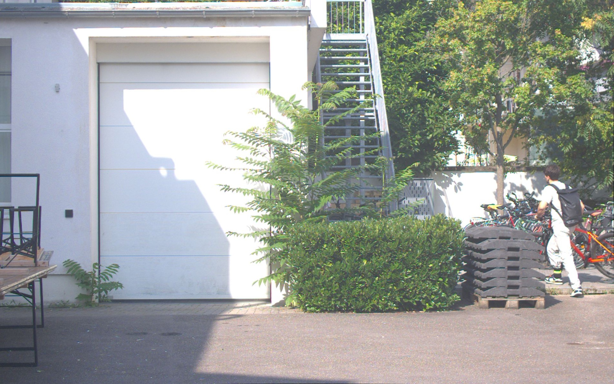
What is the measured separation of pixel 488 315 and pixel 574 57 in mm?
9427

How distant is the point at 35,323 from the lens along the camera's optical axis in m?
12.0

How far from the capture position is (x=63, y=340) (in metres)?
10.6

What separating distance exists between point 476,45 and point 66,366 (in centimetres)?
1395

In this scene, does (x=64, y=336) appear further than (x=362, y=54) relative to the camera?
No

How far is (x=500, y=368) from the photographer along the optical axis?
30.0ft

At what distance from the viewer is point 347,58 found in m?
22.4

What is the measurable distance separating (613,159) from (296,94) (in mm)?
10050

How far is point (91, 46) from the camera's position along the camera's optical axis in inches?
584

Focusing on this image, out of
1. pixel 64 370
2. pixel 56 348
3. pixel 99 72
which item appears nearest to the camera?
pixel 64 370

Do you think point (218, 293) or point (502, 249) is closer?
point (502, 249)

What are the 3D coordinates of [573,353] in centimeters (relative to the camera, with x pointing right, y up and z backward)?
(253, -154, -1029)

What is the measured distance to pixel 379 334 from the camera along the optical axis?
1123 cm

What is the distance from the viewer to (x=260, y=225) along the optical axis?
51.3ft

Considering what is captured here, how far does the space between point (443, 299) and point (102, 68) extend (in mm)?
5781

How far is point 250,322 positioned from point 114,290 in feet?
10.4

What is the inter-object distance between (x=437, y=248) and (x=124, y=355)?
4.54 meters

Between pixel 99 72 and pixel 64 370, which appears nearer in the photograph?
pixel 64 370

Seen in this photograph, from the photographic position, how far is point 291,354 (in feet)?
32.4

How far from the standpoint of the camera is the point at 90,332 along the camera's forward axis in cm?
1115

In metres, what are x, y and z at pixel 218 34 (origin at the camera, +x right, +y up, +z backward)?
(-1.17, 2.06, -14.84)

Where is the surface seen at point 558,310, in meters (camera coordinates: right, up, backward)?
(3.11, -1.49, -13.40)

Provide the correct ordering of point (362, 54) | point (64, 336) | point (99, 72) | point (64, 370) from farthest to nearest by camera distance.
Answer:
point (362, 54), point (99, 72), point (64, 336), point (64, 370)
